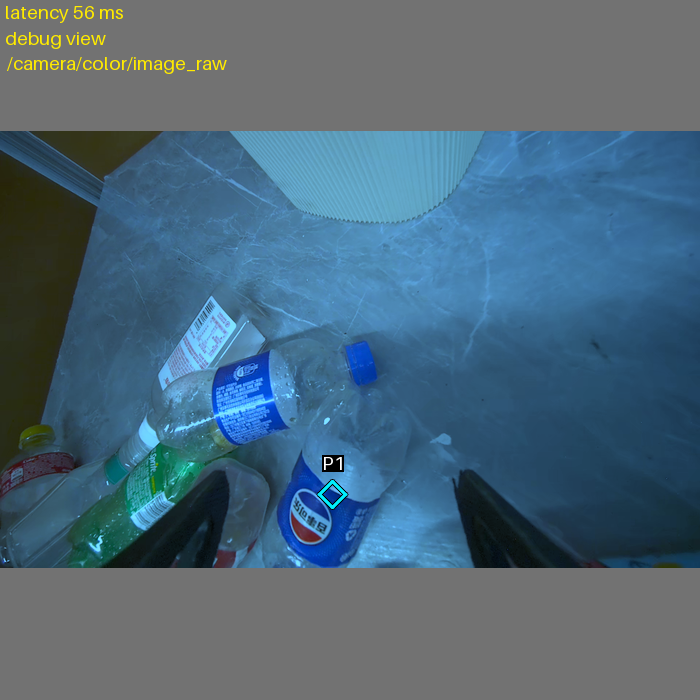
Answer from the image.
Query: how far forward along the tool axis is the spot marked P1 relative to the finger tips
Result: It's 0.9in.
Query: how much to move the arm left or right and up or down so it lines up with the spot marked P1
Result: The offset is 0.1in left and 1.6in down.
